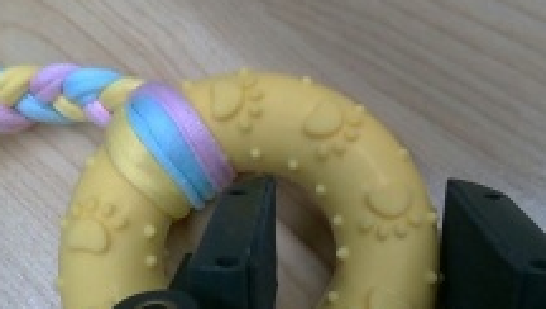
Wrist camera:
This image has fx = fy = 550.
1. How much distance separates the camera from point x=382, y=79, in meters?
0.123 m.
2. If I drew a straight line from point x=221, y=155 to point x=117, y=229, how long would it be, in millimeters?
22 mm.
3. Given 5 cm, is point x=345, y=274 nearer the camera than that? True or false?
False.
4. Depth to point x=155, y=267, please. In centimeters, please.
9.1 cm.
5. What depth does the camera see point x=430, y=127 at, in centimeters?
11.8 cm.
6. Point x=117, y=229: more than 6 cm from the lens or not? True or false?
True.
